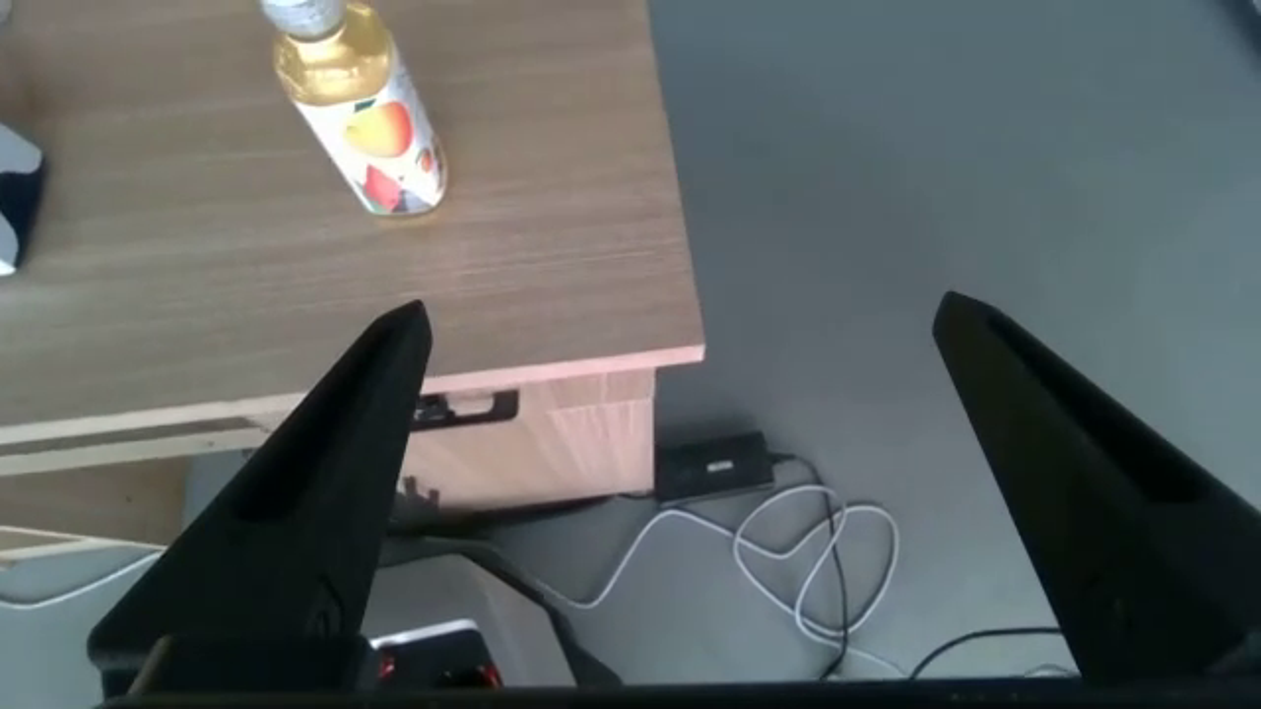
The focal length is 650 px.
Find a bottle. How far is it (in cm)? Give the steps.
Position in the image: (347, 85)
Edge pixels: (308, 122), (408, 76)
Apparent span = sqrt((408 - 308)^2 + (122 - 76)^2) = 110 px
Actual span: about 6.4 cm
Distance from the camera = focal length * actual span / apparent span = 650 * 6.4 / 110 = 37.8 cm
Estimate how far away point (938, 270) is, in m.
1.285
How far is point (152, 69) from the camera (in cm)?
54.6
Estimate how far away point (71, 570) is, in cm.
108.7
